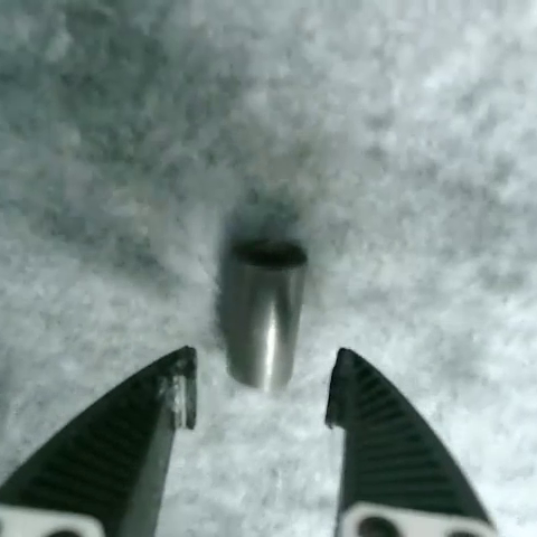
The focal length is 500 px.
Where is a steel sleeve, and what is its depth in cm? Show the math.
Pixel: (264, 303)
Endpoints: (248, 385), (267, 238)
Apparent size = √((267 - 248)² + (385 - 238)²) = 148 px
True size ≈ 3.8 cm
Depth = focal length × true size / apparent size = 500 × 3.8 / 148 = 12.8 cm
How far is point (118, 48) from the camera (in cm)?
10.8
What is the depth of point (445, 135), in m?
0.113
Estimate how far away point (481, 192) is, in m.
0.118
